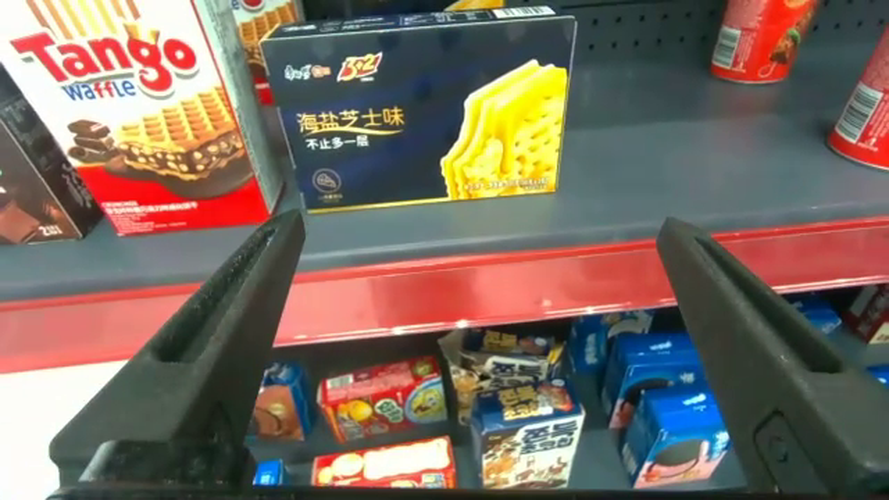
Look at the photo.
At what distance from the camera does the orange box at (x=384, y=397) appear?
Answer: Approximately 53.9 centimeters
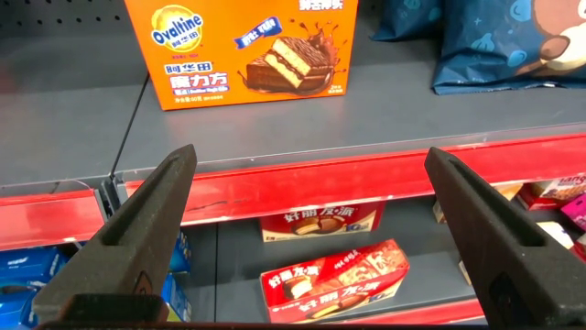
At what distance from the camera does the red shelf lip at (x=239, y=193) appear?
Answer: Approximately 23.6 centimeters
